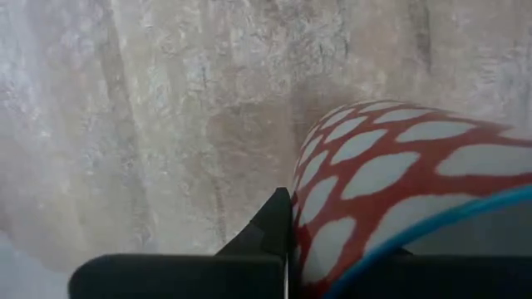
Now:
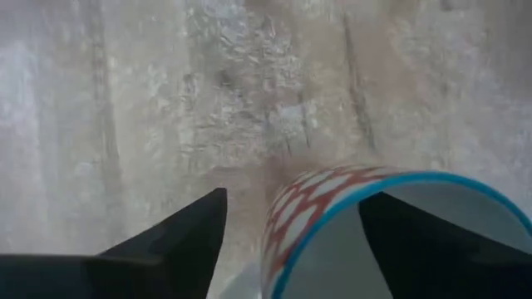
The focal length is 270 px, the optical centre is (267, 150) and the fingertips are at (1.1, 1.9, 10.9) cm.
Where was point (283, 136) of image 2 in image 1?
[311, 62]
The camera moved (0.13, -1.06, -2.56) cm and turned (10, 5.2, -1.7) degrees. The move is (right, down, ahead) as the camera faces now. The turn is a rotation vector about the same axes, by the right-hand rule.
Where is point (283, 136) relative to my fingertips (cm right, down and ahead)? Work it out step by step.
Match in image 1: (311, 62)
Lens distortion: small
Without the rotation = (311, 62) rotated by (-10, -5.2, 1.7) degrees = (287, 113)
Disparity in y = 113 − 136 = -23 px
Pixels from centre = 113 − 150 = -37 px
Depth = (focal length × move down − pixels from centre × move ahead) / disparity = (270 × (-1.06) − (-37) × (-2.56)) / (-23) = (-286.2 − 94.72) / (-23) = -380.92 / (-23) = 16.6 cm
Right of the camera = (x − centre x) × depth / focal length = (283 − 267) × 16.6 / 270 = 1.0 cm
Down from the camera = (y − centre y) × depth / focal length = (136 − 150) × 16.6 / 270 = -0.9 cm
Offset = (right, down, depth) − fingertips = (1.0, -0.9, 16.6) − (1.1, 1.9, 10.9) = (-0.1, -2.8, 5.7) cm
Between the fingers? no
